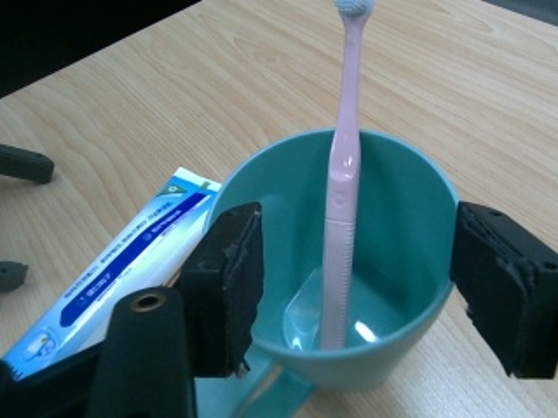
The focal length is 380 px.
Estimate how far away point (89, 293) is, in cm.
20.0
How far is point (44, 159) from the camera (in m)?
0.282
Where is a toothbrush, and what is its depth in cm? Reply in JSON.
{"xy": [346, 159], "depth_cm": 14.2}
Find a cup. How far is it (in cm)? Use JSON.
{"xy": [407, 209], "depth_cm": 16.1}
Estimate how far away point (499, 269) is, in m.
0.078
